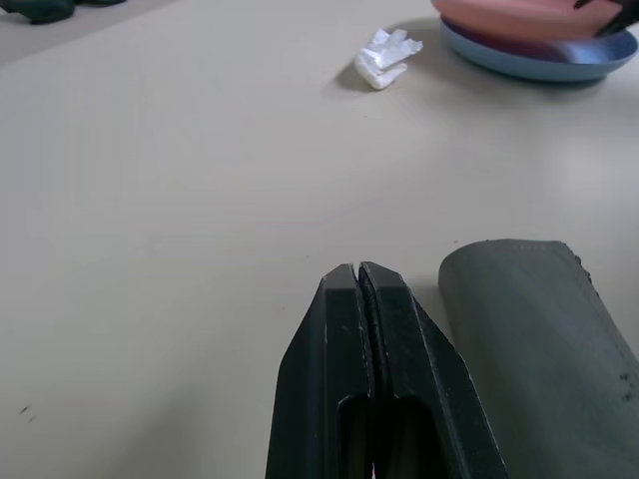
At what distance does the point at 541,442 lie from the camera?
0.398ft

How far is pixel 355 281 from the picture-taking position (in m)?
0.082

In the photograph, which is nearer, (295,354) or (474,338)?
(295,354)

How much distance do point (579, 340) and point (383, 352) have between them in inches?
4.63

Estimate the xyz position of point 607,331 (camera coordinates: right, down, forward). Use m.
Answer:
(0.108, 0.034, 0.148)

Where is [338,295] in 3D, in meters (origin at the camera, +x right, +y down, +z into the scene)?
(0.004, 0.010, 0.075)

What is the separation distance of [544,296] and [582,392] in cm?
3.9

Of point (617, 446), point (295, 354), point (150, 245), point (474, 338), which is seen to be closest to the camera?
point (295, 354)

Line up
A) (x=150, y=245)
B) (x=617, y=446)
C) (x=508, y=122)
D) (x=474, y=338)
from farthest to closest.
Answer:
(x=508, y=122) > (x=150, y=245) > (x=474, y=338) > (x=617, y=446)

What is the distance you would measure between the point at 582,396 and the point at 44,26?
1.882 ft

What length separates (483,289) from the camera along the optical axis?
0.534 feet

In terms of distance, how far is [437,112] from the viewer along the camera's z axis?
0.317 metres

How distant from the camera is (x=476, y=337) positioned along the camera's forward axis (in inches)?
6.01

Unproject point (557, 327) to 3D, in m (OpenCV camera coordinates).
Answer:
(0.089, 0.032, 0.147)

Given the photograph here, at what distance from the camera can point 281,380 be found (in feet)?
0.209

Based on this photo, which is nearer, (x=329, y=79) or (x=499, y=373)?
(x=499, y=373)

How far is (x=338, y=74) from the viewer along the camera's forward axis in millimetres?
355

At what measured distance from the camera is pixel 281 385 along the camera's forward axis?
63 mm

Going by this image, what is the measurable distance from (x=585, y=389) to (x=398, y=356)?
0.352 feet

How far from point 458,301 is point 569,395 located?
0.051 meters

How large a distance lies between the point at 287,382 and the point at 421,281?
0.478 feet

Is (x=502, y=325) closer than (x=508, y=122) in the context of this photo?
Yes

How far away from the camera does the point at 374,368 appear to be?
0.210 feet
